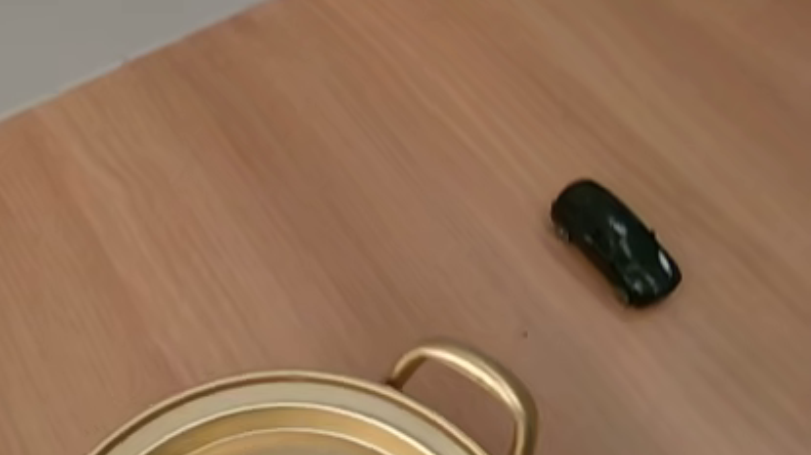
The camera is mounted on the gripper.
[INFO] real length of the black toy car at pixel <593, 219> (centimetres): 6.6
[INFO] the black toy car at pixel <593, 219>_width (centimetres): 2.7
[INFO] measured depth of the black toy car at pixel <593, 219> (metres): 0.344
